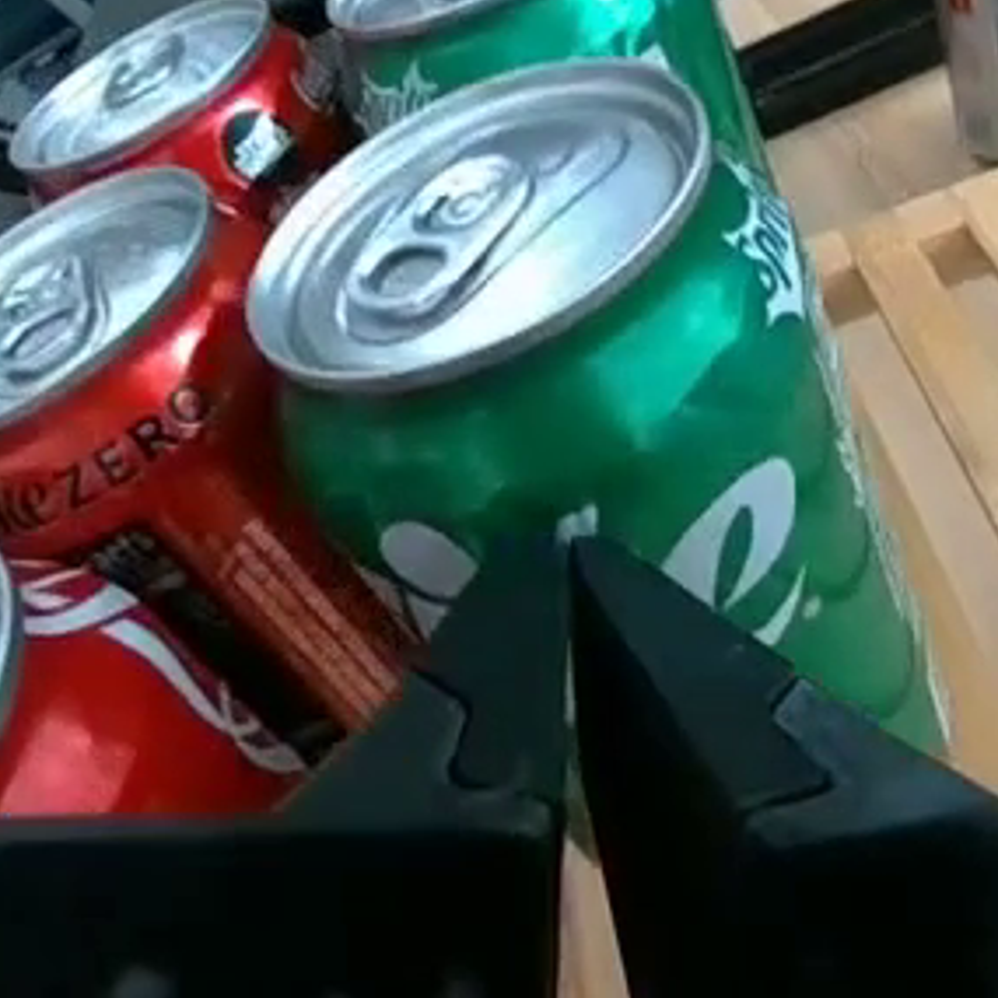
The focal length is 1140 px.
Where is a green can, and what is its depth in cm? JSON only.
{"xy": [541, 327], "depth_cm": 10.7}
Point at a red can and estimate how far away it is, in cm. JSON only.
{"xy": [204, 96], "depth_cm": 19.0}
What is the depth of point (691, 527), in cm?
11.3
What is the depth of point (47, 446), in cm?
13.7
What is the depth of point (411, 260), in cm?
12.6
